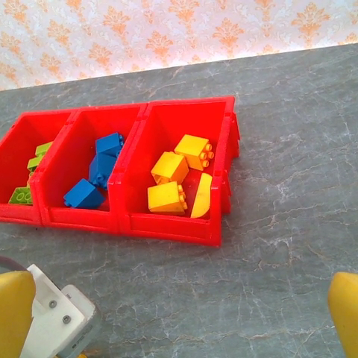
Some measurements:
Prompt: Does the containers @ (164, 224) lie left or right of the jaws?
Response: Left, as far as I can tell.

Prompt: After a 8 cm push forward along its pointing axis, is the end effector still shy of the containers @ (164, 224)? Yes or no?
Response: yes

